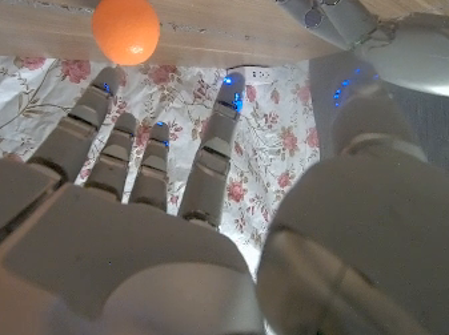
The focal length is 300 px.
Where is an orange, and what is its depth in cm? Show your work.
Pixel: (127, 25)
Opposite edges: (92, 28), (159, 28)
Span in the image = 159 - 92 = 67 px
Actual span: about 7.0 cm
Distance = focal length * actual span / span in the image = 300 * 7.0 / 67 = 31.3 cm
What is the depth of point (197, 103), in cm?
80.0
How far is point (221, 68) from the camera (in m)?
0.902
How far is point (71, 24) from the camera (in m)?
0.410
